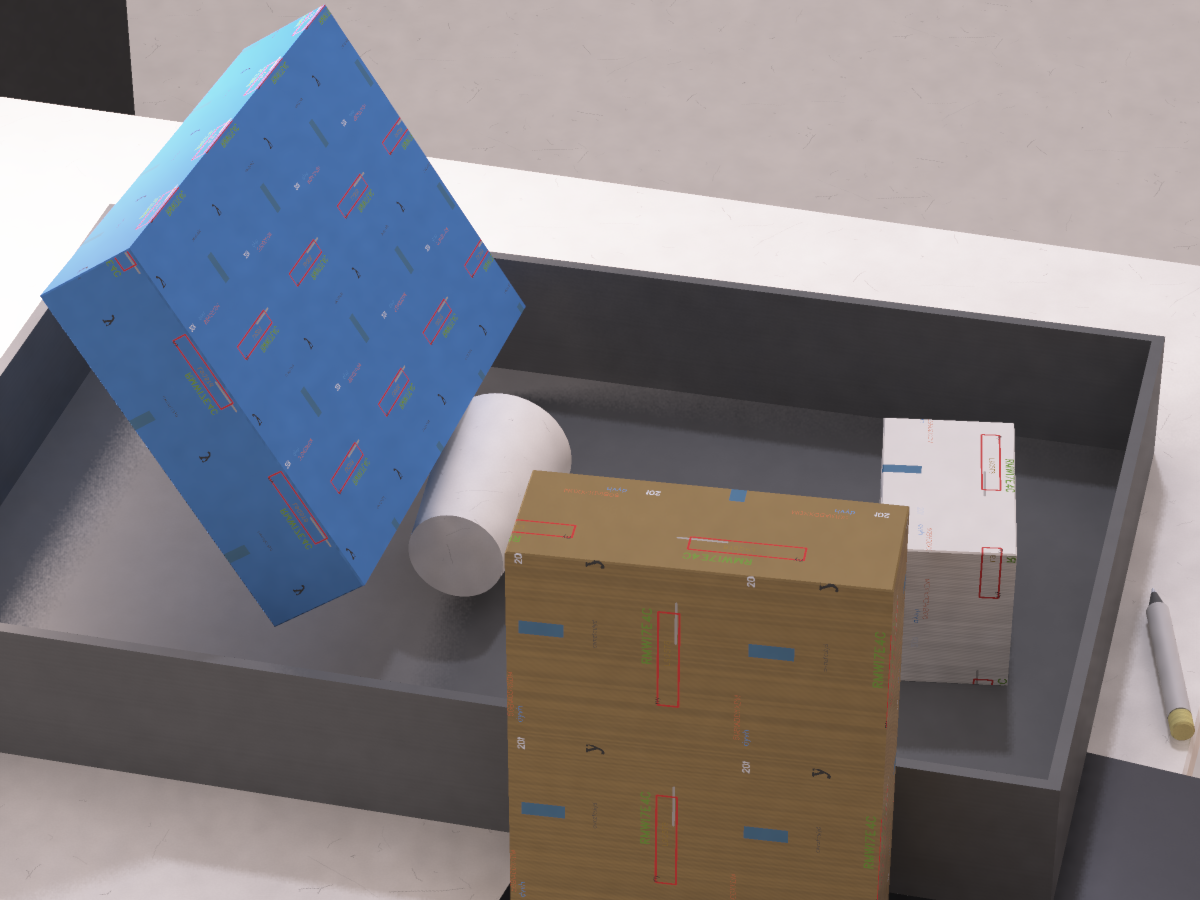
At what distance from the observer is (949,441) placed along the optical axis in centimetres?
194.3

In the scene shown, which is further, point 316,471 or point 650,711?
point 316,471

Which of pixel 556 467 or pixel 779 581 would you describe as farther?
pixel 556 467

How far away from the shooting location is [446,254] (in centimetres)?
204.0

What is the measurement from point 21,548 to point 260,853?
28.6 cm

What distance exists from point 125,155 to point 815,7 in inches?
85.37

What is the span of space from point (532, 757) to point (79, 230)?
28.75 inches

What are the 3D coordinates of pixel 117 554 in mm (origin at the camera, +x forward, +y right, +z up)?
(2000, -254, -55)

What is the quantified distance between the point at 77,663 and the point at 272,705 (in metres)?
0.098

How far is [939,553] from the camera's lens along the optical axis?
186.3 centimetres

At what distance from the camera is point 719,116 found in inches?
165.98

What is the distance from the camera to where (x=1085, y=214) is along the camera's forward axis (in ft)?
13.240

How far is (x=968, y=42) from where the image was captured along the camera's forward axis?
4.362m

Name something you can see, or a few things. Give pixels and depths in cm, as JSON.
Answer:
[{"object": "box", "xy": [955, 545], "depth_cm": 186.6}]

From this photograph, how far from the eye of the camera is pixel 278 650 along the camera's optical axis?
193.0cm

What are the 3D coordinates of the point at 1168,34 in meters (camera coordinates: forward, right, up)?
(4.379, 0.654, 0.478)

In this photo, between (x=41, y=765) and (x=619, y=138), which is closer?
(x=41, y=765)

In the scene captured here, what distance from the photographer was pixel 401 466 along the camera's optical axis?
190.9cm
